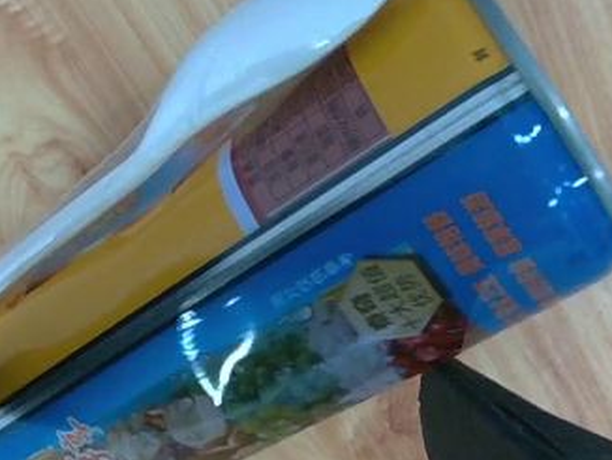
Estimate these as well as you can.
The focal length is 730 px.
Exercise: find the lateral displacement from the fingertips to the tin at pixel (455,218). right: 0.040 metres
